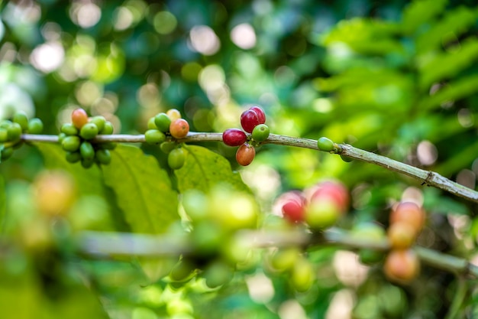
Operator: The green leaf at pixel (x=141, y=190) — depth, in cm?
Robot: 47.3 cm
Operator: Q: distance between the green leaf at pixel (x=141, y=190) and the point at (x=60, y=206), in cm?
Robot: 15.4 cm
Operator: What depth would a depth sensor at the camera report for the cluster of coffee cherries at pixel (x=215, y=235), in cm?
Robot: 32.0 cm
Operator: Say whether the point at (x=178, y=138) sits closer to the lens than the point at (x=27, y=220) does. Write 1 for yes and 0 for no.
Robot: 0
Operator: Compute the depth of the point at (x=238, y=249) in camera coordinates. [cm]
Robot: 32.3 cm
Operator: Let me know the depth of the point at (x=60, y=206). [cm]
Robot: 32.0 cm
